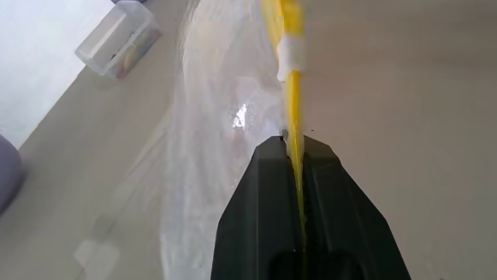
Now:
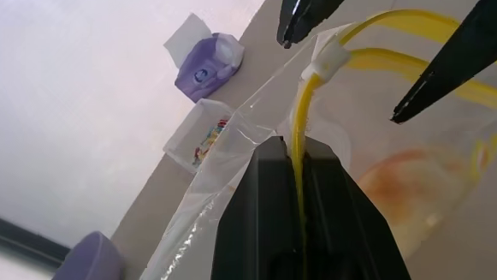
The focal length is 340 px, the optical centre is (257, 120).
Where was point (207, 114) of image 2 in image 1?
[129, 21]
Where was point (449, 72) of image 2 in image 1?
moved
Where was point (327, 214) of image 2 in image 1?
on the gripper
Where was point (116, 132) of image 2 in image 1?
[41, 41]
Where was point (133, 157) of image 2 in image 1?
[60, 70]
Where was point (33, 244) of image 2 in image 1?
out of view
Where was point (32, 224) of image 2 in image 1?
out of view
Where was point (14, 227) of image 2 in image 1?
out of view
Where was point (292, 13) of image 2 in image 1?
moved
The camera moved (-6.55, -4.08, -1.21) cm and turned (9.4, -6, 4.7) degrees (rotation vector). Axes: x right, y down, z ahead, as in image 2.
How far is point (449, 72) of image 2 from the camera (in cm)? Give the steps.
Match in image 1: it moved, so can't triangulate
Depth by eye ~ 8.6 cm
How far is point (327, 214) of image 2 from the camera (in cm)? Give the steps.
Match in image 1: it moves with the camera, so can't triangulate
Depth by eye ~ 6.4 cm
